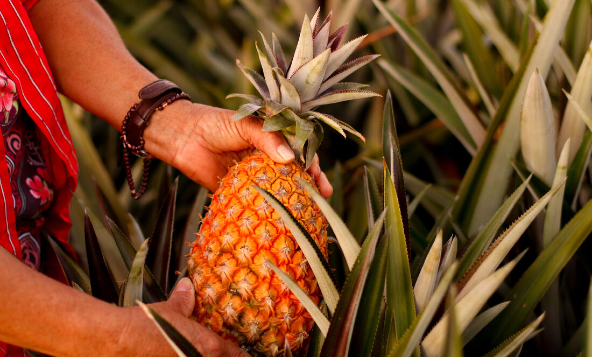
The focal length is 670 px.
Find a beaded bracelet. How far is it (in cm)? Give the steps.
Pixel: (139, 124)
Edge pixels: (132, 196), (160, 79)
Apparent size = √((160 - 132)² + (196 - 79)²) = 120 px
Physical size ≈ 11.8 cm
Depth = focal length × physical size / apparent size = 670 × 11.8 / 120 = 65.9 cm
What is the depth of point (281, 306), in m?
0.540
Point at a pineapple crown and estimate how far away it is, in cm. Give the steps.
Pixel: (303, 85)
Edge pixels: (274, 130), (346, 23)
Apparent size = √((346 - 274)² + (130 - 23)²) = 129 px
Physical size ≈ 10.9 cm
Depth = focal length × physical size / apparent size = 670 × 10.9 / 129 = 56.6 cm
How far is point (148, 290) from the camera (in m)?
0.551
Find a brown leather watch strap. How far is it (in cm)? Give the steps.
Pixel: (148, 107)
Edge pixels: (127, 140), (167, 81)
Apparent size = √((167 - 127)² + (140 - 81)²) = 71 px
Physical size ≈ 7.0 cm
Depth = focal length × physical size / apparent size = 670 × 7.0 / 71 = 66.1 cm
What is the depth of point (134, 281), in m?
0.514
